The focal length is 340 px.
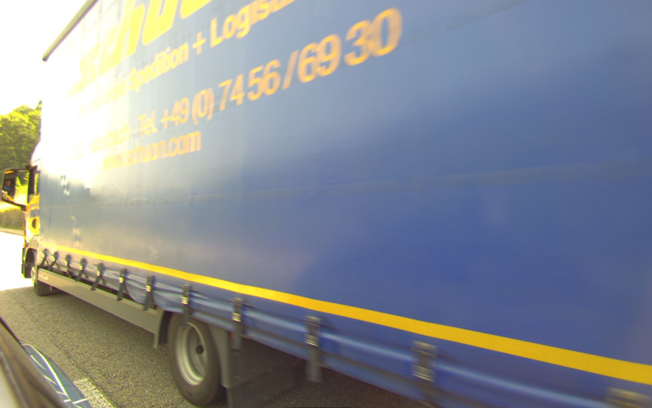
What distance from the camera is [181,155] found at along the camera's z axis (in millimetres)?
2534

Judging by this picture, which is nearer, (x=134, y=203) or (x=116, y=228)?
(x=134, y=203)

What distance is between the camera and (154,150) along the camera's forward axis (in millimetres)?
2787

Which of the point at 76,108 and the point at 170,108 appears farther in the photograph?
the point at 76,108

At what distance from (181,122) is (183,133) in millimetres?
106

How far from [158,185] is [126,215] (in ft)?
2.02

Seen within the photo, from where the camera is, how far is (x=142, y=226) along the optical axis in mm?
2850

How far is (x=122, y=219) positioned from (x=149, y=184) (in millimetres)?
536

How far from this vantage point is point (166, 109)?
8.72ft

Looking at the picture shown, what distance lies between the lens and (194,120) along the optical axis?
2419 mm

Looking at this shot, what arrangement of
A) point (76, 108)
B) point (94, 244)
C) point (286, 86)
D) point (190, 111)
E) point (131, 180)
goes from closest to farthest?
point (286, 86), point (190, 111), point (131, 180), point (94, 244), point (76, 108)

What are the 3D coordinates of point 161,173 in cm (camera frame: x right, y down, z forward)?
(-126, -23, 269)

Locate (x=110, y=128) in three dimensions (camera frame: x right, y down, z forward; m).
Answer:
(-2.11, -0.72, 3.39)

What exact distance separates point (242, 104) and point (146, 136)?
1.24 metres

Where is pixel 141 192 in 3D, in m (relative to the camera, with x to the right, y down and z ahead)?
(-1.53, -0.08, 2.88)

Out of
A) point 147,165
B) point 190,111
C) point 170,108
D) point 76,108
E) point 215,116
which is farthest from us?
point 76,108

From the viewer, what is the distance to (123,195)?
311cm

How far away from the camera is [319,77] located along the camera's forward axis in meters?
1.45

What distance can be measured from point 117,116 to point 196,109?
56.5 inches

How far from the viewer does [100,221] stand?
3475 mm

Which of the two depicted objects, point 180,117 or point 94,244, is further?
point 94,244

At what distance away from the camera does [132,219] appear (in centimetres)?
296

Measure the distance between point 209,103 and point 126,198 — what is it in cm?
149
